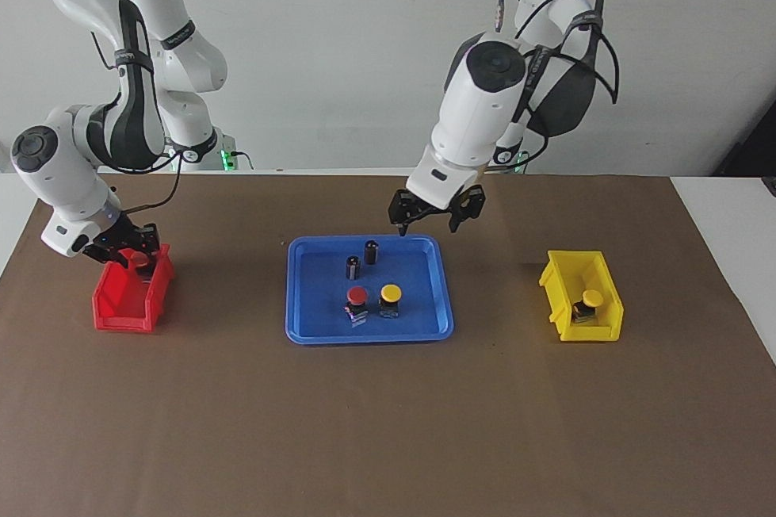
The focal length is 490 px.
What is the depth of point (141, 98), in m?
0.747
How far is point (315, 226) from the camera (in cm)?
114.6
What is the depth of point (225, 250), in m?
1.100
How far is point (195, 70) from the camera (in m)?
1.084
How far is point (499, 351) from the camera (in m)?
0.965
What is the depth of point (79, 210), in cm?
75.9
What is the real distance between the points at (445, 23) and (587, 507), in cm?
141.2
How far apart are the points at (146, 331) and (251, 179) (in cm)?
47.3
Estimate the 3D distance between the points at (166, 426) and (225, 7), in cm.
126.0
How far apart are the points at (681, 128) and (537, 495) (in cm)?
178.1
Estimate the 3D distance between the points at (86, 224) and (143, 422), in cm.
36.2
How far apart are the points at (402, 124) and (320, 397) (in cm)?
130.3
